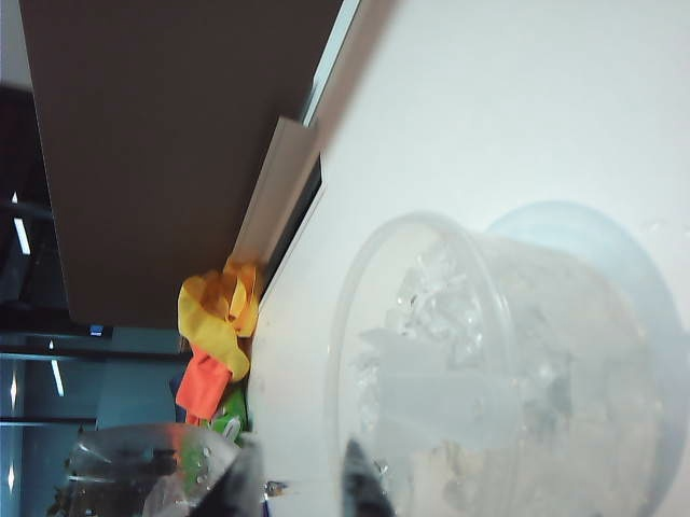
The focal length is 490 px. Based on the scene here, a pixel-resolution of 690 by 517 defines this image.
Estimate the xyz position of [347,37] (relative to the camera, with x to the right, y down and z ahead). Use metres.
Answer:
(-0.004, -0.258, 0.578)

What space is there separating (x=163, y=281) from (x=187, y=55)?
0.54 m

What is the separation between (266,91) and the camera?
0.63m

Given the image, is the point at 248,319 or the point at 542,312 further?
the point at 248,319

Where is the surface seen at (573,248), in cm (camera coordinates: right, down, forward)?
(9.9, -0.4, 22.0)

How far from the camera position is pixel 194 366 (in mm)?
907

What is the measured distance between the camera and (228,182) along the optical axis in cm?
76.4

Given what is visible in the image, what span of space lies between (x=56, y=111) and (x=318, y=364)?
1.493 feet

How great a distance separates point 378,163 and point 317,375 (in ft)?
0.78

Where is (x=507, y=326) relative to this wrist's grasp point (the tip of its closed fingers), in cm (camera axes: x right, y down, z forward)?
(5.9, -1.5, 6.2)

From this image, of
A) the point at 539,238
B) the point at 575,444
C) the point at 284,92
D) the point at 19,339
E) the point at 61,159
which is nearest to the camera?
the point at 575,444

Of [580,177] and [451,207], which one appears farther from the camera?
[451,207]

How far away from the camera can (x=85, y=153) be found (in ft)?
2.23

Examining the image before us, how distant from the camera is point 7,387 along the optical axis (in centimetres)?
446.2

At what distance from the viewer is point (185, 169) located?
28.74 inches

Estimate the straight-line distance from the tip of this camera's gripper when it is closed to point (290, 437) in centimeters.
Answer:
52.8

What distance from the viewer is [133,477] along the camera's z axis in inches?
10.92

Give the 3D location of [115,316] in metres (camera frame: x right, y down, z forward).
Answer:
(-0.523, 0.132, 1.094)

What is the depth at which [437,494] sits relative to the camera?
0.24 metres

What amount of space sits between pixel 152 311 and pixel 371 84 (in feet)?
2.68

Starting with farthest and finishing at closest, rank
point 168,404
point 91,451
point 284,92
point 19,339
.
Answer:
1. point 19,339
2. point 168,404
3. point 284,92
4. point 91,451

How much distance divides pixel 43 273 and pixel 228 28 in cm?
505.9

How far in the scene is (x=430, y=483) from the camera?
9.46 inches

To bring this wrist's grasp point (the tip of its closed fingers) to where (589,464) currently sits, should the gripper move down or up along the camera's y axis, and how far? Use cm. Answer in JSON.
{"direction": "down", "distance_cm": 3.6}

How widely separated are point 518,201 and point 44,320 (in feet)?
17.18

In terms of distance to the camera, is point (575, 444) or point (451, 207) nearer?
point (575, 444)

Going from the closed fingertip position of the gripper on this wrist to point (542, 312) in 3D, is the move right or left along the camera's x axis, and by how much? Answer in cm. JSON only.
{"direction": "right", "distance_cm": 7.9}
